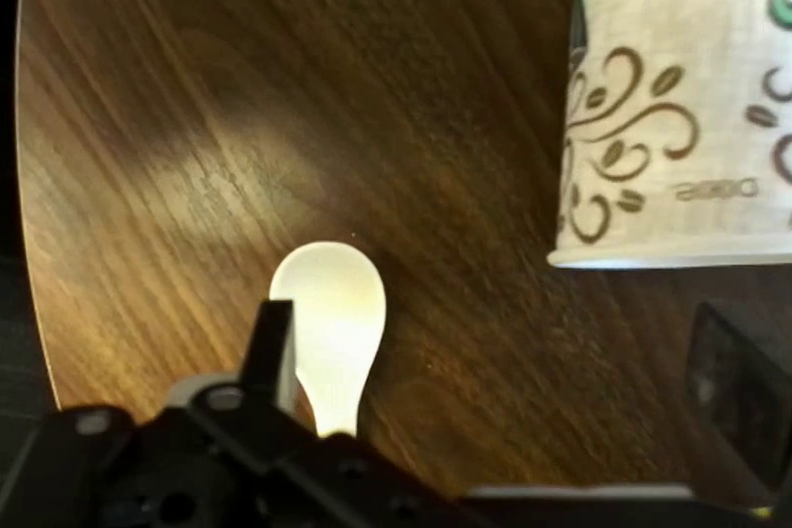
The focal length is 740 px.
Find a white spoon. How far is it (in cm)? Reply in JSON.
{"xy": [327, 279], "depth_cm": 23.6}
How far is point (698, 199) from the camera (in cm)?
16.9
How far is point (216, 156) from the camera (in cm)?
24.3
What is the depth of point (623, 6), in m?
0.184
